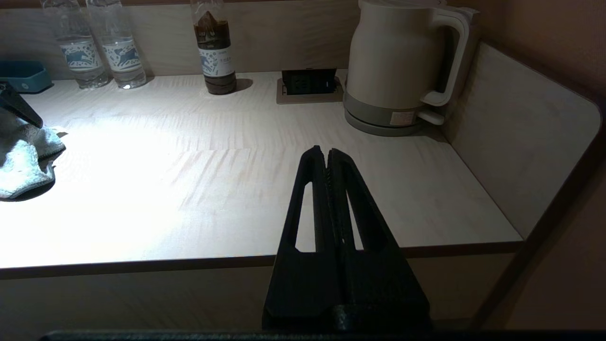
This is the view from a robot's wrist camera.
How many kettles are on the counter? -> Just one.
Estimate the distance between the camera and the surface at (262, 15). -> 65.1 centimetres.
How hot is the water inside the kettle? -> The photo can't show the temperature inside the kettle, or whether it holds any water.
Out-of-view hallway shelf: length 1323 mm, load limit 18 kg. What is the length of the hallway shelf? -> 1323 mm.
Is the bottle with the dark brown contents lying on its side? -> No, the bottle with the dark brown contents is standing upright.
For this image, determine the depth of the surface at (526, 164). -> Its depth is about 33.3 centimetres.
